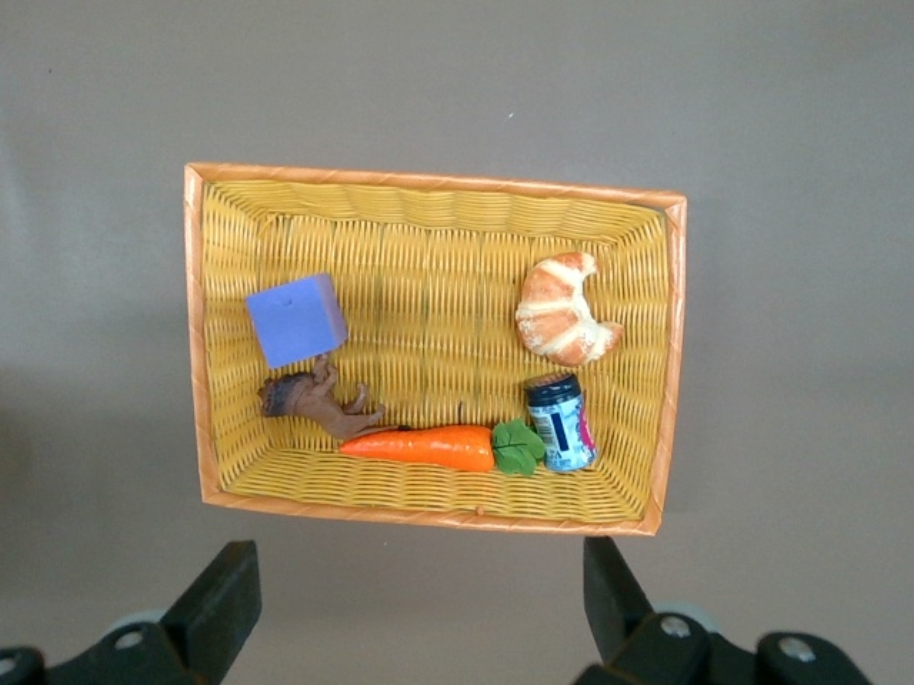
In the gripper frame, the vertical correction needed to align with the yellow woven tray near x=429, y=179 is 155 mm up.
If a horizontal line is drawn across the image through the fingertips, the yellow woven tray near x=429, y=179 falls above it.
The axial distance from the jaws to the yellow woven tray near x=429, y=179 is 275 mm.
